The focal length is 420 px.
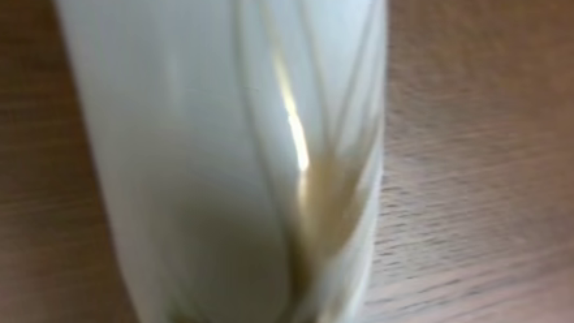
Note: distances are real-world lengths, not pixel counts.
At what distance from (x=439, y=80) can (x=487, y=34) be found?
0.059 feet

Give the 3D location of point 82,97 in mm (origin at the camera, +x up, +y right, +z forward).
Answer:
(14, -43, 86)

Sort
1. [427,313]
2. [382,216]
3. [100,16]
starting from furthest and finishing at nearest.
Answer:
[427,313] > [382,216] > [100,16]

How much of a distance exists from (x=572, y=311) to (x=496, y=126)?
0.124 meters

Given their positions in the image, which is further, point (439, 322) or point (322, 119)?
point (439, 322)

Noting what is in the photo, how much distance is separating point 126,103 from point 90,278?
0.052 meters

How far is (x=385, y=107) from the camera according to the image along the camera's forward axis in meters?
0.117

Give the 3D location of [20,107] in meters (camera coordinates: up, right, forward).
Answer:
(0.011, -0.056, 0.085)

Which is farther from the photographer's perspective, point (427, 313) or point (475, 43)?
point (427, 313)

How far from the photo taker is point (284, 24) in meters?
0.089

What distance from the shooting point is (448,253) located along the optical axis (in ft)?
0.509

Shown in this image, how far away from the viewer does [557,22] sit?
0.417ft

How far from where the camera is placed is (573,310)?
20.5 centimetres

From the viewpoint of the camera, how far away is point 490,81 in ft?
0.420

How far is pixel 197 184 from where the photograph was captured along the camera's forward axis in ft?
0.306

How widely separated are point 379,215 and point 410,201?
0.038 ft

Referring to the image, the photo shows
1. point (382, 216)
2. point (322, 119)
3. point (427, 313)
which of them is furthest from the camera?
point (427, 313)

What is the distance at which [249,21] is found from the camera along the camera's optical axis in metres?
0.086

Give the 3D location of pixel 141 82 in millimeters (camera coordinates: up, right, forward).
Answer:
(16, -30, 84)

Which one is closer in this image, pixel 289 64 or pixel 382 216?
pixel 289 64

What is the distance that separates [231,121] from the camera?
9.1 cm

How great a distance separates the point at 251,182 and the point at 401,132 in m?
0.051

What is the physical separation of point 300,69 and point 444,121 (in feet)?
0.184
